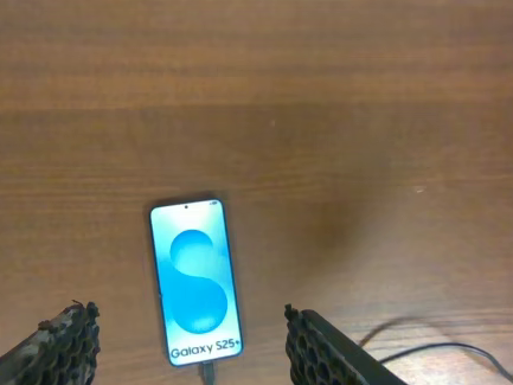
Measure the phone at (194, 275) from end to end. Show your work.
Actual size ~ 15.6 cm
Endpoints: (184, 203), (207, 360)
Apparent size = sqrt((207 - 184)**2 + (360 - 203)**2) = 159 px
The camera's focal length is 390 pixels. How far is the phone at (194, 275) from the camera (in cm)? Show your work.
Depth = focal length * actual size / apparent size = 390 * 15.6 / 159 = 38.3 cm
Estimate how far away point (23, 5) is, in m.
0.38
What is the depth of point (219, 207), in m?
0.39
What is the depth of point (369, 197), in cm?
42.1
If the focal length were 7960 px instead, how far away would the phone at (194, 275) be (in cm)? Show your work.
Depth = focal length * actual size / apparent size = 7960 * 15.6 / 159 = 781.0 cm
